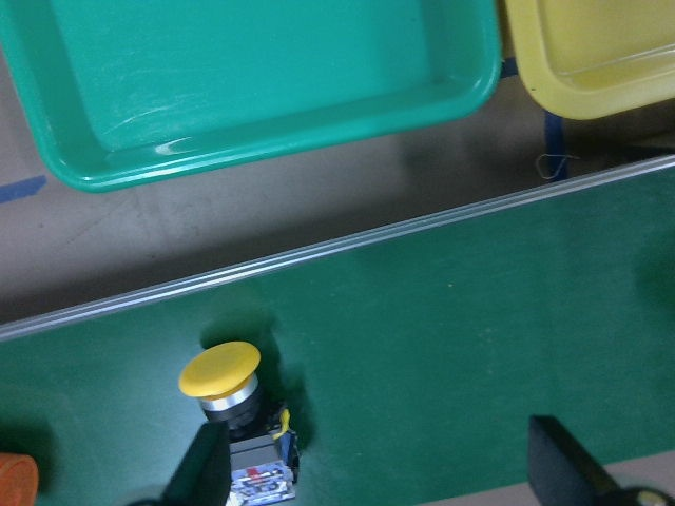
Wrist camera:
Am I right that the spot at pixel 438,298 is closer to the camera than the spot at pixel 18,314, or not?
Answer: yes
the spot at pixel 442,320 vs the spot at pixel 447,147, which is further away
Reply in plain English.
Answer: Looks like the spot at pixel 447,147.
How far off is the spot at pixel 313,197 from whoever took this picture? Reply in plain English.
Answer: Around 29.6 centimeters.
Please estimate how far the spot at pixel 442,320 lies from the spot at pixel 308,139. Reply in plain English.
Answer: It comes to 11.7 centimeters.
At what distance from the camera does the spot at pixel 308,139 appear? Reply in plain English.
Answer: Roughly 26.2 centimeters.
